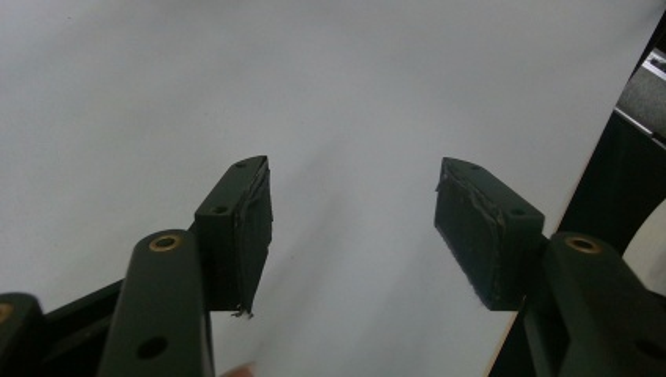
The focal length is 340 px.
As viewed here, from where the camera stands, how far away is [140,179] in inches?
6.15

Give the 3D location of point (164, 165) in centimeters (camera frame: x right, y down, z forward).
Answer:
(-8.0, -1.1, 16.1)

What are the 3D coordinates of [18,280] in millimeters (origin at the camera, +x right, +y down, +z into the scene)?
(-124, 36, 133)

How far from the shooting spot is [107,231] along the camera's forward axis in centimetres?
14.5

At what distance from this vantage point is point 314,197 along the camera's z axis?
0.17m

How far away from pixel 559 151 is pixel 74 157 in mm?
265

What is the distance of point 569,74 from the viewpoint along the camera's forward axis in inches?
9.37

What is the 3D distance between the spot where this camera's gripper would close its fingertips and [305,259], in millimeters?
65

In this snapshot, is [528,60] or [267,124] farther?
[528,60]

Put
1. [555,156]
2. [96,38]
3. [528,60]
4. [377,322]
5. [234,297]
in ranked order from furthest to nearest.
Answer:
[528,60] > [555,156] > [96,38] > [377,322] > [234,297]

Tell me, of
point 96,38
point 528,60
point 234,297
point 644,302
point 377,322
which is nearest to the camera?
point 644,302

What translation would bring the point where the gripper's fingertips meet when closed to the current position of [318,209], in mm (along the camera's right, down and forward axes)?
(-12, 15, 60)

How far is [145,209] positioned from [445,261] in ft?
0.47

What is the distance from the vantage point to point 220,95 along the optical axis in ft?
0.59

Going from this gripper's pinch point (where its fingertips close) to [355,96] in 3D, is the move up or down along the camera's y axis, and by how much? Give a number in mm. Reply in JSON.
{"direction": "up", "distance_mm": 48}

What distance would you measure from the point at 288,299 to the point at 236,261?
7.7 cm

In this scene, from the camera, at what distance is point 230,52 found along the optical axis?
0.19 meters

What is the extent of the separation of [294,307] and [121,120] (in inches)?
4.80

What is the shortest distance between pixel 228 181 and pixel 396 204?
10.4cm

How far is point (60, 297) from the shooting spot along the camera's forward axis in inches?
5.25

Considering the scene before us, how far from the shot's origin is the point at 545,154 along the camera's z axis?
20.8 cm

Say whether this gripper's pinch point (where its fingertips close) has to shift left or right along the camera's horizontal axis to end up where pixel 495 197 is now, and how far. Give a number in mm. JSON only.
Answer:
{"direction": "right", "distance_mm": 36}

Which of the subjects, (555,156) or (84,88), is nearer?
(84,88)

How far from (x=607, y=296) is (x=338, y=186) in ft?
0.41

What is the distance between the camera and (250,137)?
17.5 centimetres

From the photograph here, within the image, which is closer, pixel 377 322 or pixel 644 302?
pixel 644 302

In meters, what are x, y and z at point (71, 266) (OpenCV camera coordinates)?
(-0.107, 0.032, 0.138)
